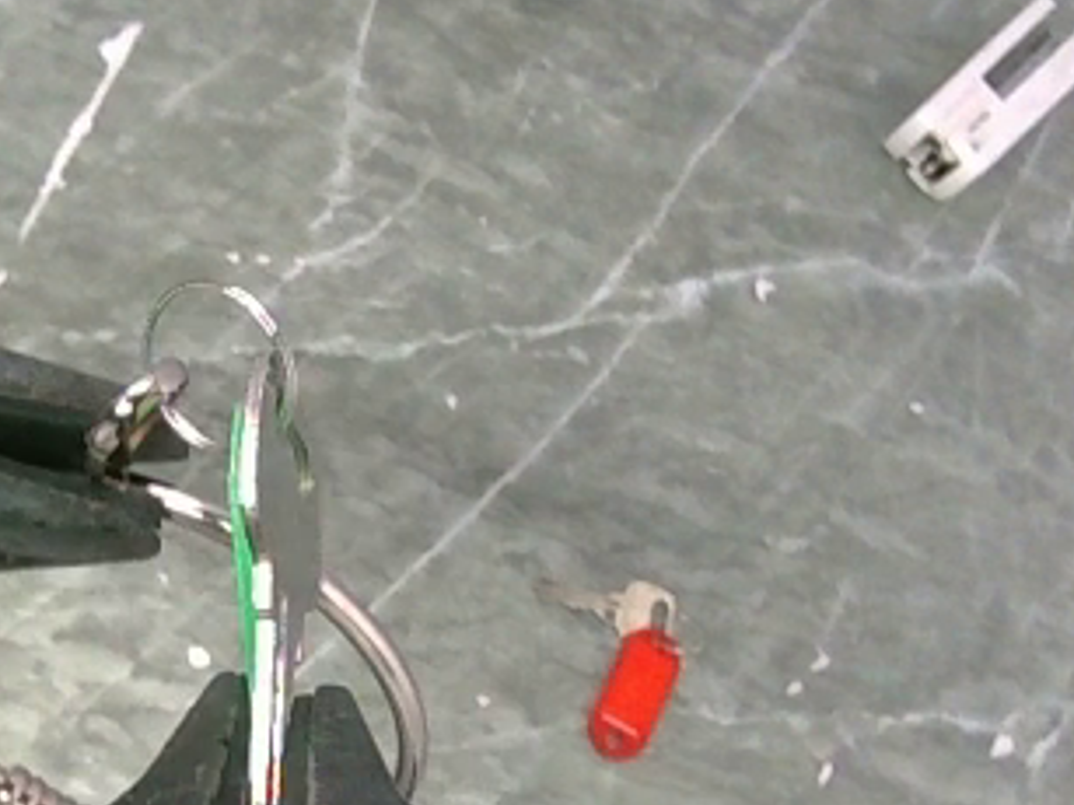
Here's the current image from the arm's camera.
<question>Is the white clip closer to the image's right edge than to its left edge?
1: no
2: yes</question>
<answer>2</answer>
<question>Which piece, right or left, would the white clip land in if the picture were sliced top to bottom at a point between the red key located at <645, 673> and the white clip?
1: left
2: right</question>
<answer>2</answer>
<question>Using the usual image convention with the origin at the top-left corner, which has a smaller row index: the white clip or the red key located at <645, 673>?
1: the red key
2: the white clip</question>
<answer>2</answer>
